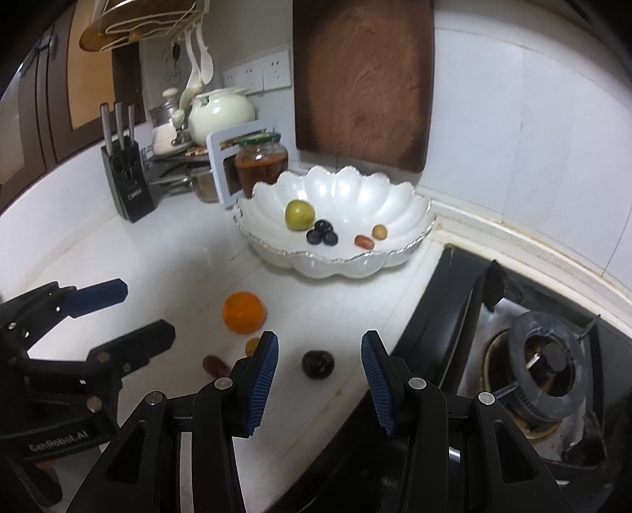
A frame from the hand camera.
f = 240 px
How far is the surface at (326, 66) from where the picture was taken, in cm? ~31.9 centimetres
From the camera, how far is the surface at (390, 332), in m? ~0.243 metres
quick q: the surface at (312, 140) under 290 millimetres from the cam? nope
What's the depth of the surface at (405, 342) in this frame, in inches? ~8.9 inches
